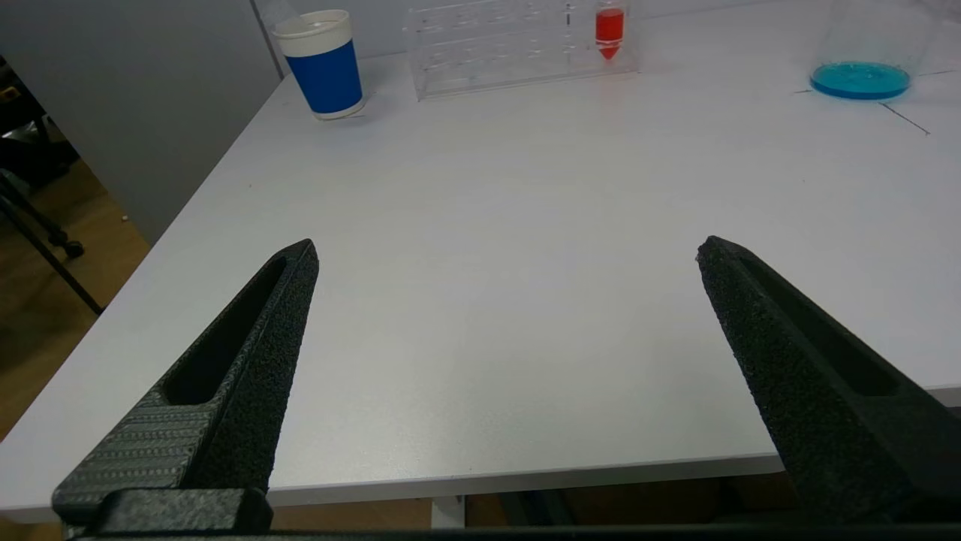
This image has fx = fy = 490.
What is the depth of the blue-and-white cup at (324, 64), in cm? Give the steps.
Real size: about 6.7 cm
Opposite edges: (292, 70), (355, 60)
Size in pixels = sqrt((355 - 292)^2 + (70 - 60)^2) = 64 px
Distance from the camera = focal length * real size / size in pixels = 490 * 6.7 / 64 = 51.3 cm
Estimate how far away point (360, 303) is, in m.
0.31
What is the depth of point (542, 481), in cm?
22.2
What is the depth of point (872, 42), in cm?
44.4
